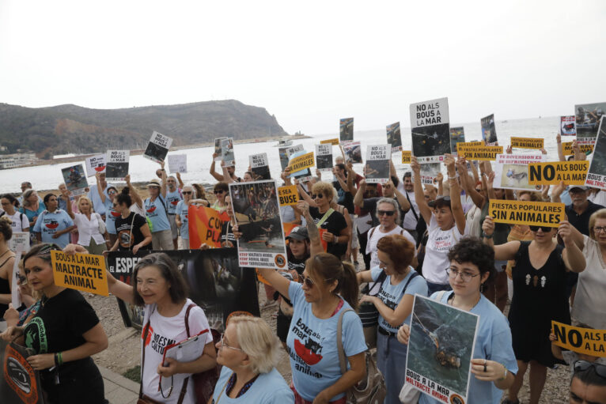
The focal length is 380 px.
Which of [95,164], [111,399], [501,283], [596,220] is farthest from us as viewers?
[95,164]

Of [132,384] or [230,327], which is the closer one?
[230,327]

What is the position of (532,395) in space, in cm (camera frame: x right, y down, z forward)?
(224, 190, 375)

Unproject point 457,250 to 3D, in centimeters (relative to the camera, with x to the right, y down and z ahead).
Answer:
(105, 33, 259)

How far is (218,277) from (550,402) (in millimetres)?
4032

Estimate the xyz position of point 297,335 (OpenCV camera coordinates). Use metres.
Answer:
(-0.04, 0.99, 2.85)

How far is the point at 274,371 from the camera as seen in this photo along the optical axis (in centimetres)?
227

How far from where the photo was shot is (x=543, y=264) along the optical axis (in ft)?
11.5

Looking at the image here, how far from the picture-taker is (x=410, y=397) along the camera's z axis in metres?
2.47

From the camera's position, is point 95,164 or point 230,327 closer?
point 230,327

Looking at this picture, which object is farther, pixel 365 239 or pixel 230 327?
pixel 365 239

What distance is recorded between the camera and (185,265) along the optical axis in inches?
204

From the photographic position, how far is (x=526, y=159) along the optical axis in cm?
529

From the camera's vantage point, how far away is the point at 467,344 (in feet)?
6.85

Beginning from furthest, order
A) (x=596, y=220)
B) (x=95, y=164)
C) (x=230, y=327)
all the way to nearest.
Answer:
(x=95, y=164)
(x=596, y=220)
(x=230, y=327)

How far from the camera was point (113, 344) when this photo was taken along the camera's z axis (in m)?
6.41

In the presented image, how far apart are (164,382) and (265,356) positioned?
3.27 feet

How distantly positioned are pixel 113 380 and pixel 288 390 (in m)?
3.98

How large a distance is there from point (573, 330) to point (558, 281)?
70 centimetres

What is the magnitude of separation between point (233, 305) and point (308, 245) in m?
1.49

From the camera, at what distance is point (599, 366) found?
204 centimetres

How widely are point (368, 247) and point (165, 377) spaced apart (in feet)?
10.0

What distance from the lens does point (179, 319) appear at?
285 centimetres
